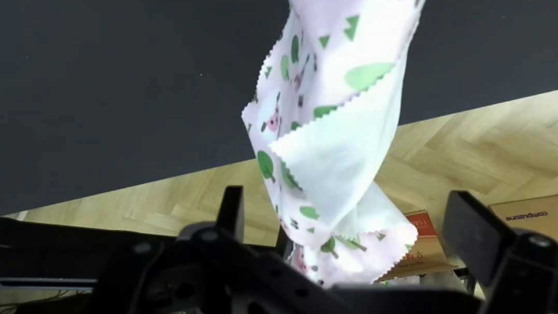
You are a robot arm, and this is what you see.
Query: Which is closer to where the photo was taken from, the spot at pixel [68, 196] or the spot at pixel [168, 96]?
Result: The spot at pixel [168, 96].
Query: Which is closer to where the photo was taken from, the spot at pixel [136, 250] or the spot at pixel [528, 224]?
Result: The spot at pixel [136, 250].
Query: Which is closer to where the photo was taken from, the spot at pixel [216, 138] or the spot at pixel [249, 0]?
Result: The spot at pixel [249, 0].
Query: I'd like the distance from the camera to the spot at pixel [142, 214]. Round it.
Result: 172 centimetres.
